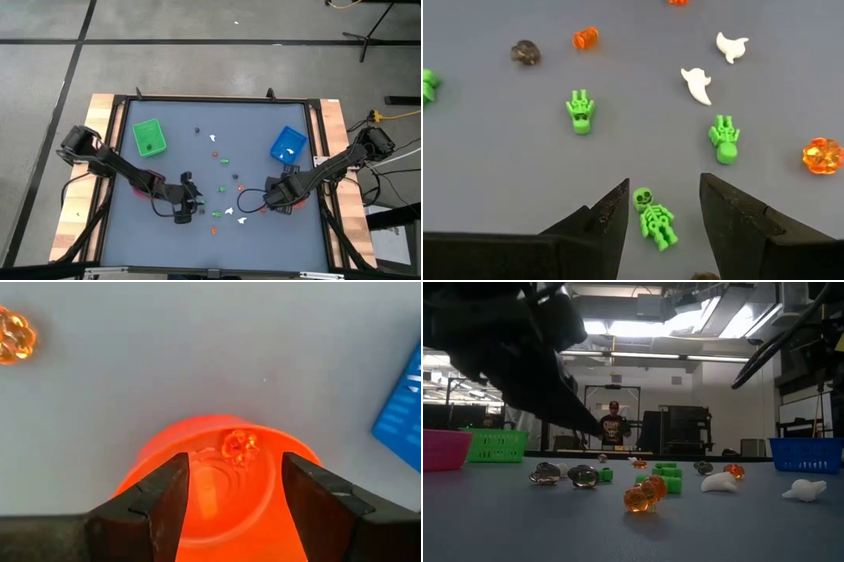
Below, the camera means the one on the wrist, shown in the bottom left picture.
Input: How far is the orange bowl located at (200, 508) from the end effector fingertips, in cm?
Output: 6.7
